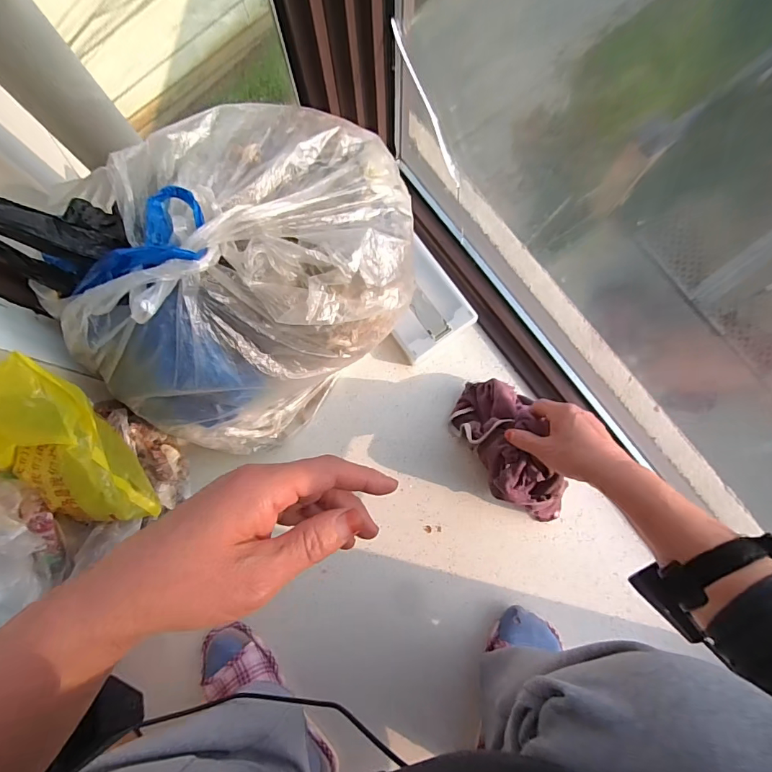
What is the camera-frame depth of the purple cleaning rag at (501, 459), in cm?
54.6
